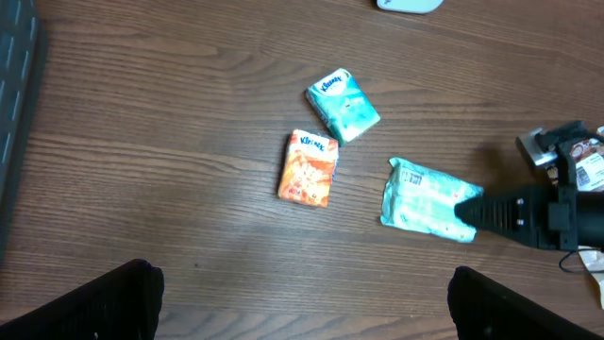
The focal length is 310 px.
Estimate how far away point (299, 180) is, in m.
0.314
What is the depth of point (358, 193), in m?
0.358
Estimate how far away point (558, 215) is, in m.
0.287
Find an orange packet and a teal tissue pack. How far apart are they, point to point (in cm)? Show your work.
Orange packet: pixel (311, 159), depth ~ 31.9 cm
Teal tissue pack: pixel (336, 97), depth ~ 33.8 cm
Offset across the image ~ 7.4 cm
Depth offset = 33.8 - 31.9 = 1.9 cm
Distance = sqrt(offset across the image**2 + depth offset**2) = sqrt(7.4**2 + 1.9**2) = 7.6 cm
